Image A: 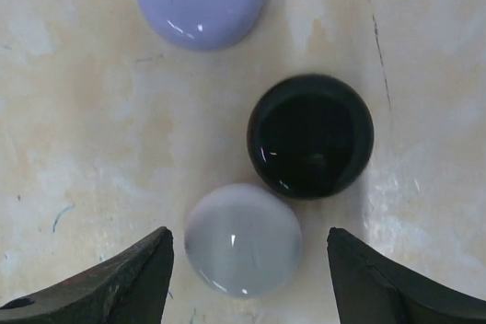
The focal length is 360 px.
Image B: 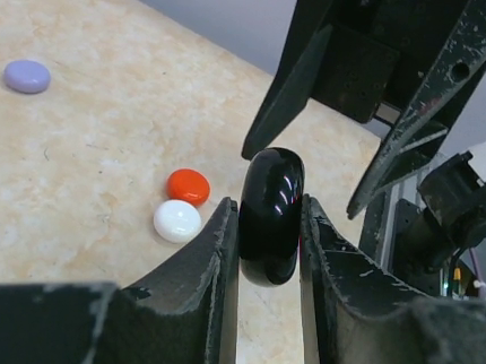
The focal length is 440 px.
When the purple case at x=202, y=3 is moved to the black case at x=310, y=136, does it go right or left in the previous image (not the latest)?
Right.
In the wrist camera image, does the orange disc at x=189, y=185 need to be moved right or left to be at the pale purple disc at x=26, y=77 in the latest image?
Left.
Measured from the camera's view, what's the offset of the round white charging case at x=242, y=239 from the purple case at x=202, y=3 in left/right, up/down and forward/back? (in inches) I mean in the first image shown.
Right: 0.6 in, then down: 3.5 in, then forward: 0.5 in.
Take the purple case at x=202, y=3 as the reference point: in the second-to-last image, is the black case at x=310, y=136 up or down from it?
Down.
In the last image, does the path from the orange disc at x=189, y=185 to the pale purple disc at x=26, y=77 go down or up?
Up.
